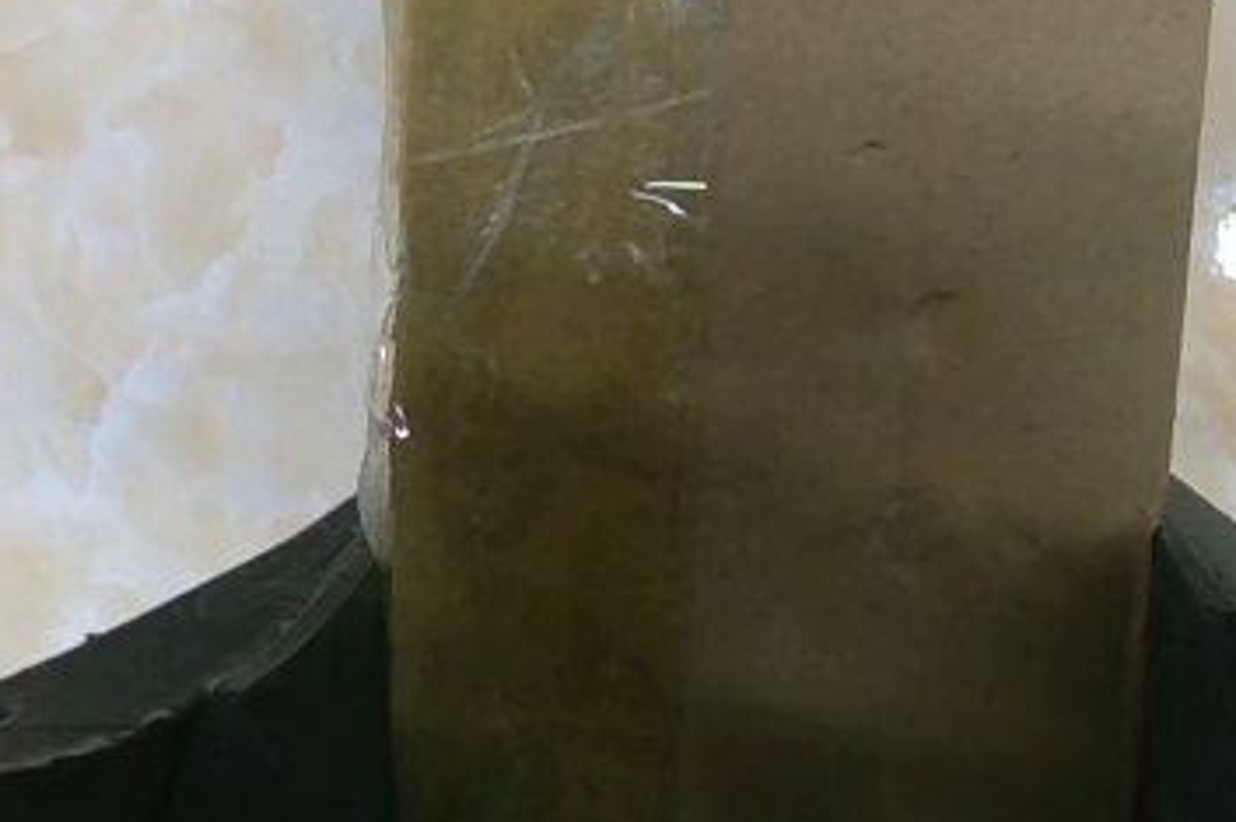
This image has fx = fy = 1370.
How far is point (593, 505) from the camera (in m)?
0.106
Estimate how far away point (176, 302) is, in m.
0.234
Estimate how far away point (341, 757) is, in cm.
9.6
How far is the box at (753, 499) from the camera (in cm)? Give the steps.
Actual size ≈ 6.2 cm
Edge pixels: (369, 482), (1156, 517)
Apparent size = √((1156 - 369)² + (517 - 482)²) = 788 px
Distance from the camera = focal length × actual size / apparent size = 1370 × 6.2 / 788 = 10.8 cm
